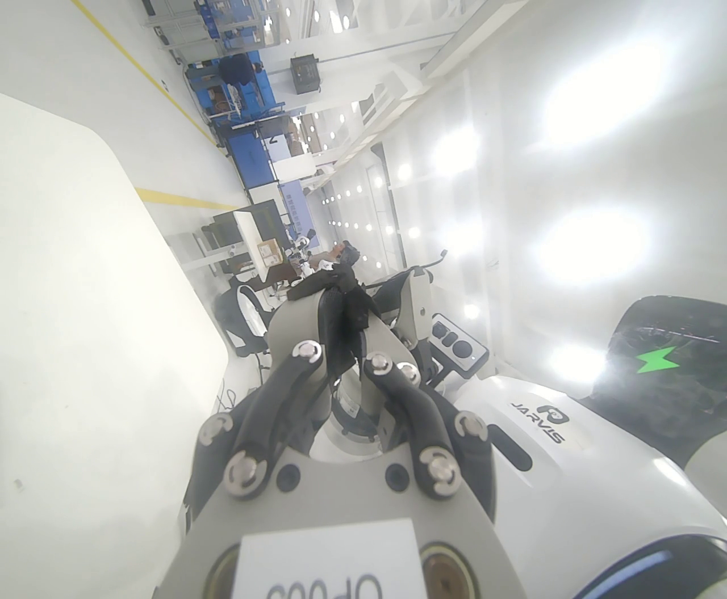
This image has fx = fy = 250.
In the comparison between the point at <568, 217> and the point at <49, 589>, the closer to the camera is the point at <49, 589>.
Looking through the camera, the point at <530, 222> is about 396 cm away.
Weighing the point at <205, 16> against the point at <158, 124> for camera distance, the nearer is the point at <158, 124>.
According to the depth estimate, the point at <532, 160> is 370 cm from the camera.
